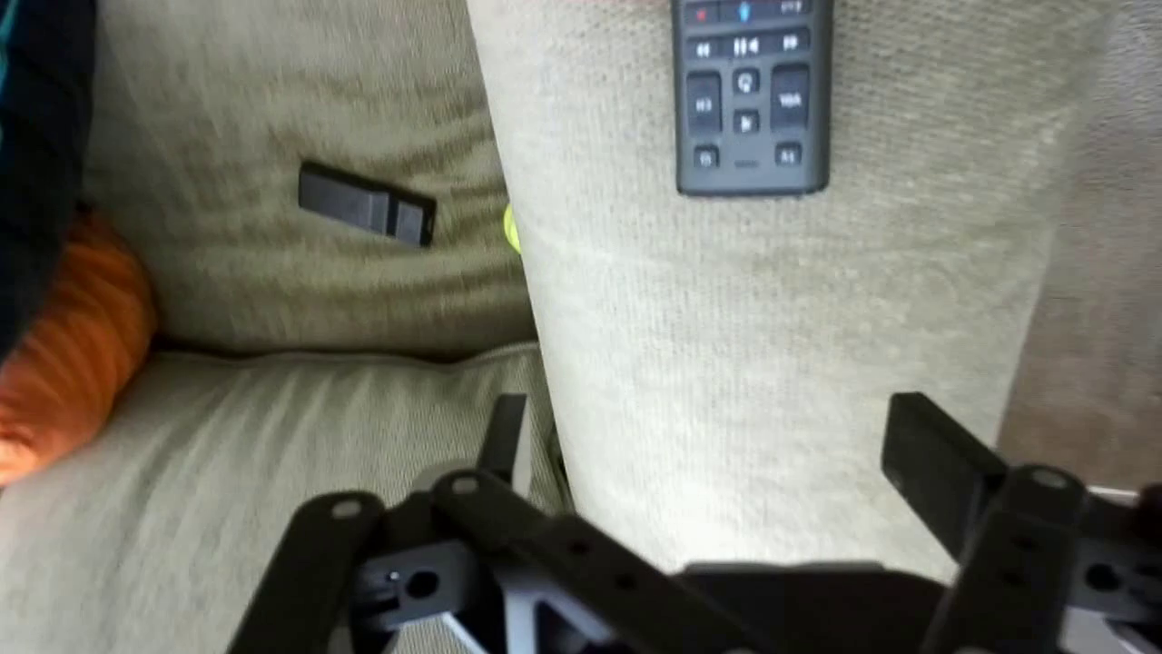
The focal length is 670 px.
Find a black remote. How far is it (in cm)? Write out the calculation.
Pixel: (752, 44)
Edge pixels: (675, 98), (829, 98)
Size in the image = 829 - 675 = 154 px
Actual size: about 4.9 cm
Depth = focal length * actual size / size in the image = 670 * 4.9 / 154 = 21.3 cm
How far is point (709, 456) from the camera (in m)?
0.335
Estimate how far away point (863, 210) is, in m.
0.246
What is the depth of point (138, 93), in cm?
59.3
